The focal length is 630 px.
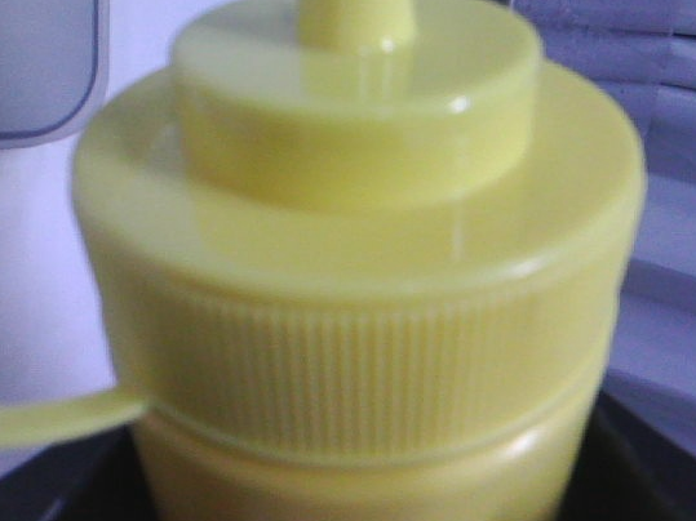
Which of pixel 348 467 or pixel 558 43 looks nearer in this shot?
pixel 348 467

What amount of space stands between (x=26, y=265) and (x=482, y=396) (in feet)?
0.645

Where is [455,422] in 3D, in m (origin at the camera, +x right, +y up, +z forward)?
(0.010, -0.015, 0.062)

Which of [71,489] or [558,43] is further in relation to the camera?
[558,43]

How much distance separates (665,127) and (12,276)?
2.595 ft

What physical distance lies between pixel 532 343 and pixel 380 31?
35 millimetres

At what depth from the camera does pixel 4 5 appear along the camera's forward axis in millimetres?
151

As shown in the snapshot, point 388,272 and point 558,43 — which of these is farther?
point 558,43

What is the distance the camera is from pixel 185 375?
2.41 inches

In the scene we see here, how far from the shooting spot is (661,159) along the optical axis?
2.689ft

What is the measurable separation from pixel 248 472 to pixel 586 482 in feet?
0.147

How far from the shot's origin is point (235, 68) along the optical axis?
0.061 metres

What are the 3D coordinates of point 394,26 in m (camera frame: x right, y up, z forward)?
(0.005, 0.024, 0.064)

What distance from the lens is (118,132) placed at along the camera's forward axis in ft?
0.232

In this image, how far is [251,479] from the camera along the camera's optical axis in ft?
0.214

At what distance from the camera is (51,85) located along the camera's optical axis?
0.168 metres

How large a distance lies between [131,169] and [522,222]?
0.130 feet

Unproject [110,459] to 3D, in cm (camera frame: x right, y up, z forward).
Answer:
(-2.7, -2.3, 7.5)

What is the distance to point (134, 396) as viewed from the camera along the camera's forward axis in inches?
2.74

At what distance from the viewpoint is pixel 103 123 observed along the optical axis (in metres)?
0.072
